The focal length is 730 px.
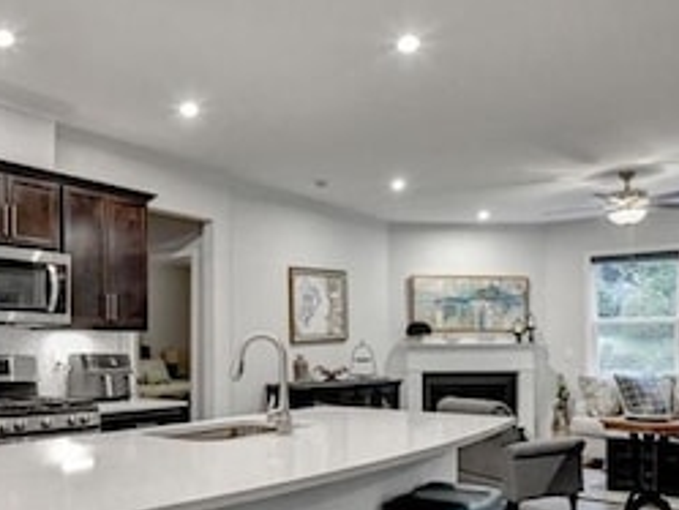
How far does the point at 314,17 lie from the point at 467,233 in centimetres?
604

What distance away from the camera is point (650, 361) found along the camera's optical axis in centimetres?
865

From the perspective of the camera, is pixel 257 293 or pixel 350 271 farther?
pixel 350 271

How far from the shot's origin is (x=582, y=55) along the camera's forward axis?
412 cm

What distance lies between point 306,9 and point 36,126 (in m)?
2.01

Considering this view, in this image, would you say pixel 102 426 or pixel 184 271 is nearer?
pixel 102 426

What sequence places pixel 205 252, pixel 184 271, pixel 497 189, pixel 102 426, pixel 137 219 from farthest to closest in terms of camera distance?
pixel 184 271, pixel 497 189, pixel 205 252, pixel 137 219, pixel 102 426

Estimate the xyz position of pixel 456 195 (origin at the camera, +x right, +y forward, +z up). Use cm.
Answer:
(106, 749, 52)

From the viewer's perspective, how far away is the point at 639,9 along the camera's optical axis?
363 cm

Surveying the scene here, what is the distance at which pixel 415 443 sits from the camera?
8.57 feet

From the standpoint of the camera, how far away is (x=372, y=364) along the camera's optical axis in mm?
8247

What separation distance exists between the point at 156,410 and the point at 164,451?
7.45 ft

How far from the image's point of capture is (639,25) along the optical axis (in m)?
3.80

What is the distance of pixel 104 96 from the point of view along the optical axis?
4.31 m

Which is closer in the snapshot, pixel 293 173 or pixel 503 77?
pixel 503 77

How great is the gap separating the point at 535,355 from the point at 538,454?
3.47m

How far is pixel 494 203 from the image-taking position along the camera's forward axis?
7.94m

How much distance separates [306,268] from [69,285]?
3360 millimetres

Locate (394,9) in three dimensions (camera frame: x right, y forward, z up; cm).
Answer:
(20, 347, 105)

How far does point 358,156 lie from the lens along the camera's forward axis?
5.94m

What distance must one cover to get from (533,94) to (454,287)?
4589 millimetres

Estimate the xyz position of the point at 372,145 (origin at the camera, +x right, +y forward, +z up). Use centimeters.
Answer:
(19, 565, 76)

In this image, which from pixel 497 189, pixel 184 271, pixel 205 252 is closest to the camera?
pixel 205 252
